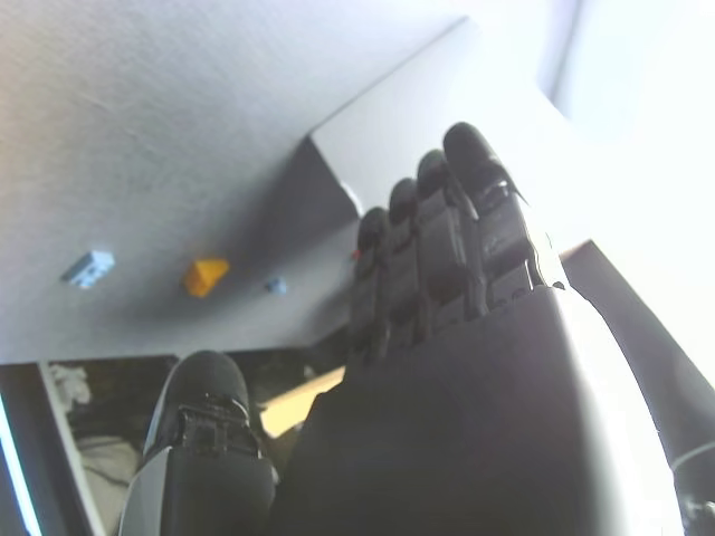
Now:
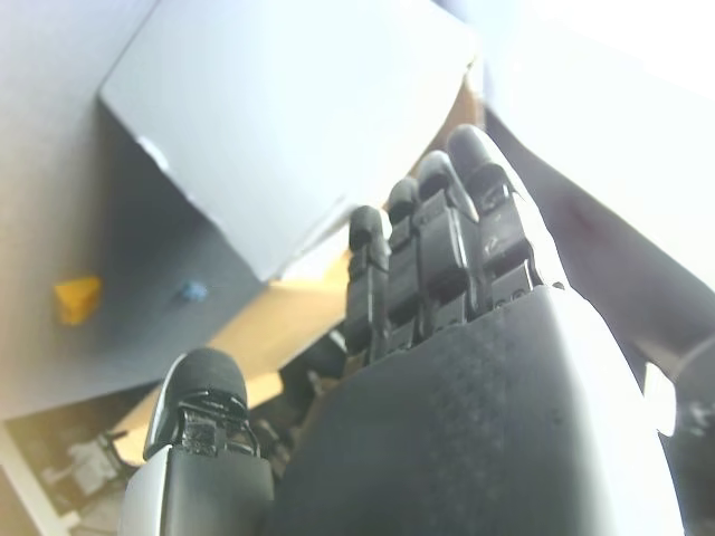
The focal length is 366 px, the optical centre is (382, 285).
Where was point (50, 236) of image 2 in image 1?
[219, 225]
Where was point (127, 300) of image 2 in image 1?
[234, 284]
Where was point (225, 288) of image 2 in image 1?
[300, 288]
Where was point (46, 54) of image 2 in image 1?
[293, 103]
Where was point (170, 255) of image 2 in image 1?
[282, 255]
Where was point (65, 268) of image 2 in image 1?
[212, 251]
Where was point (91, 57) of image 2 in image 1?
[317, 110]
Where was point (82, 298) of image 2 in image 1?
[215, 277]
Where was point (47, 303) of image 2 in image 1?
[184, 274]
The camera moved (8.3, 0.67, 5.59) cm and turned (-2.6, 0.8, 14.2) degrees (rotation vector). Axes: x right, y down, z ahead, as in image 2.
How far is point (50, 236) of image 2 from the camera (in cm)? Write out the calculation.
In image 1: (219, 225)
Lens distortion: small
Corrected for the turn = (219, 225) rotated by (2.6, -0.8, -14.2) degrees = (200, 251)
Disparity in x = 200 − 50 = 150 px
Pixels from centre = 200 − 382 = -182 px
Depth = (focal length × move right − pixels from centre × move ahead) ÷ disparity = (366 × 8.3 − (-182) × 5.59) ÷ 150 = (3037.8 − (-1017.38)) ÷ 150 = 4055.18 ÷ 150 = 27.0 cm
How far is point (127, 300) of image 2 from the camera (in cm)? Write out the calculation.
In image 1: (234, 284)
Lens distortion: small
Corrected for the turn = (234, 284) rotated by (2.6, -0.8, -14.2) degrees = (230, 305)
Disparity in x = 230 − 127 = 103 px
Pixels from centre = 230 − 382 = -152 px
Depth = (focal length × move right − pixels from centre × move ahead) ÷ disparity = (366 × 8.3 − (-152) × 5.59) ÷ 103 = (3037.8 − (-849.68)) ÷ 103 = 3887.48 ÷ 103 = 37.7 cm
